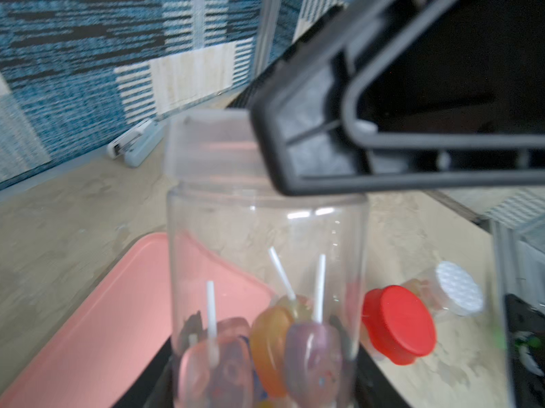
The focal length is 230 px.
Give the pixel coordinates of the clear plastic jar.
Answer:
[267, 225]

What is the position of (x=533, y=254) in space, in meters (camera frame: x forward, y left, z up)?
(0.534, -0.581, -0.105)

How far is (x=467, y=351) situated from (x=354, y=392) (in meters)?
0.417

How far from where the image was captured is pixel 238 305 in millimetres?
63

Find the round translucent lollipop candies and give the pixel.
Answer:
(277, 342)

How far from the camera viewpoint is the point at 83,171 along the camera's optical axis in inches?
14.27

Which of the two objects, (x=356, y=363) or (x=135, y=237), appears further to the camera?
(x=135, y=237)

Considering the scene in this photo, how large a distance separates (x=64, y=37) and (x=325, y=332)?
45.7cm

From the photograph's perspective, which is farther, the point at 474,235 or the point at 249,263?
the point at 474,235

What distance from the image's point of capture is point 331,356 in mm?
65

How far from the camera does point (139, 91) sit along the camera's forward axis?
0.431 meters

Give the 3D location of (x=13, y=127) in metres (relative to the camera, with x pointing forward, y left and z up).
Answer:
(0.304, 0.363, 0.101)

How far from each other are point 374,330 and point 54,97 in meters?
0.517

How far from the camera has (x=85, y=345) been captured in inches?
9.35

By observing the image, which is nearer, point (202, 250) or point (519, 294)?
point (202, 250)

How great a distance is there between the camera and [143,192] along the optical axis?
36.8 cm

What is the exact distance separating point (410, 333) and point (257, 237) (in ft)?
0.825

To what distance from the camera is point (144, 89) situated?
0.439 meters

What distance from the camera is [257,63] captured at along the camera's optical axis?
0.664m
